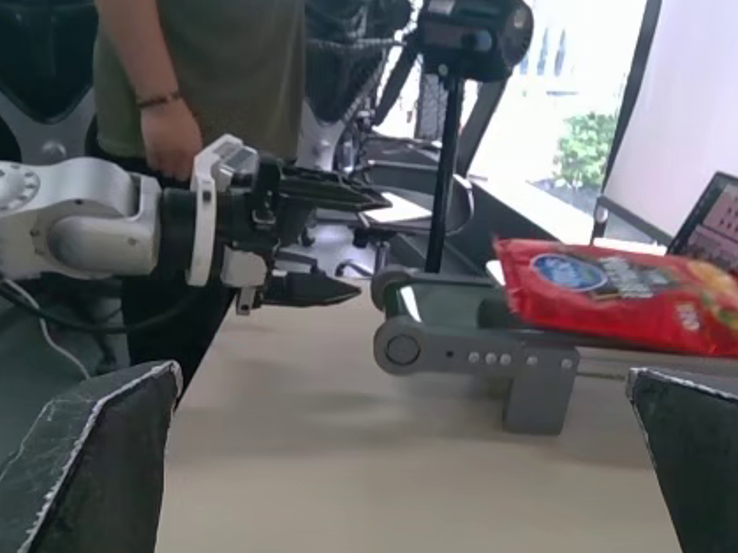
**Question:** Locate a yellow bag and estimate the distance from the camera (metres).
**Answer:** Not visible

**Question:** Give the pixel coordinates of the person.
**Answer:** <205, 9>

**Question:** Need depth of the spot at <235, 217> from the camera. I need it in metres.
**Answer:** 0.404

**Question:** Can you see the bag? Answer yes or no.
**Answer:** Yes

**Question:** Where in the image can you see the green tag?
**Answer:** No green tag in this image

